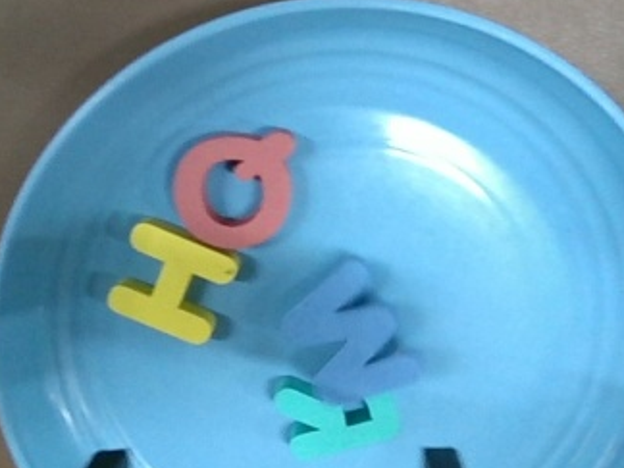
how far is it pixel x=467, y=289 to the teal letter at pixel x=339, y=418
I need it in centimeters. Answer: 5.4
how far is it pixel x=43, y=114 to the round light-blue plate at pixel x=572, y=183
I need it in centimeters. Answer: 15.1
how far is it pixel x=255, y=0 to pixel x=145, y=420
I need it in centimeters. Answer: 12.9
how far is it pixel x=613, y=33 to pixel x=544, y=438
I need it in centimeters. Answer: 12.4
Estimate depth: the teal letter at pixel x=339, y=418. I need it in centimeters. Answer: 22.6
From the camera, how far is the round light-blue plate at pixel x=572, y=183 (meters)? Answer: 0.209
